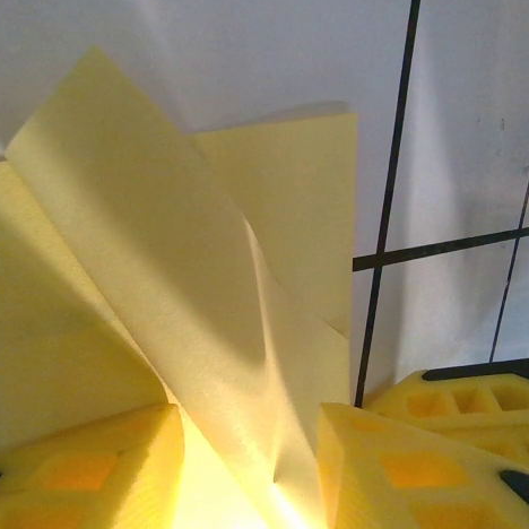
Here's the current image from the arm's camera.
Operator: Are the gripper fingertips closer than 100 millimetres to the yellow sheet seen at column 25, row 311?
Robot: Yes.
